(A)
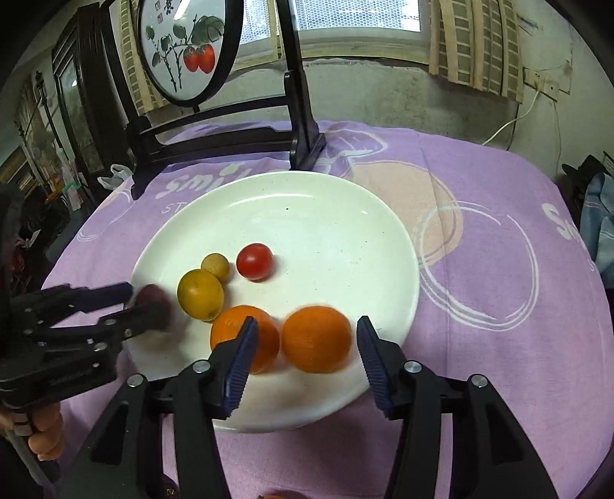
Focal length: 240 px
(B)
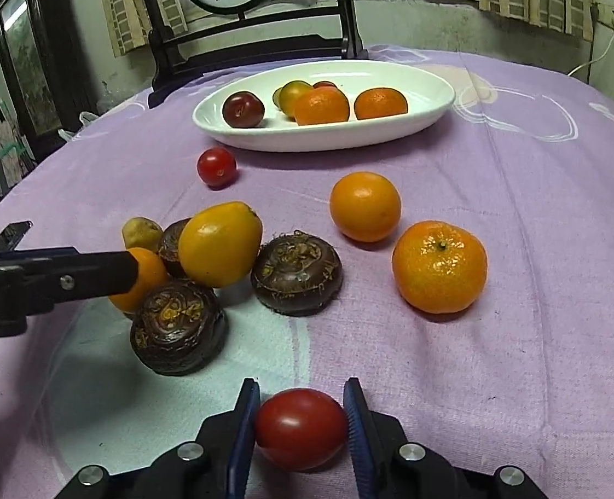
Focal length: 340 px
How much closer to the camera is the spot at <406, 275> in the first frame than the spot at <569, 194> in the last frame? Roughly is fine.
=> 3 cm
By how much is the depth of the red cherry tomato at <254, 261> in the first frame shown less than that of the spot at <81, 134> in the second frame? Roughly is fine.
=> 29 cm
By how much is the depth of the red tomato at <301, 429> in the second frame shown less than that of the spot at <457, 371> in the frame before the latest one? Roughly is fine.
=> 4 cm
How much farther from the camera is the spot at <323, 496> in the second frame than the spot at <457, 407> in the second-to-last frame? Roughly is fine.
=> 3 cm
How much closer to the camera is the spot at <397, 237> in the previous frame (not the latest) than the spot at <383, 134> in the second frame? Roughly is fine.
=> 5 cm
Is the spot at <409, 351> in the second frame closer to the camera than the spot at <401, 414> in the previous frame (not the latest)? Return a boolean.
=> false
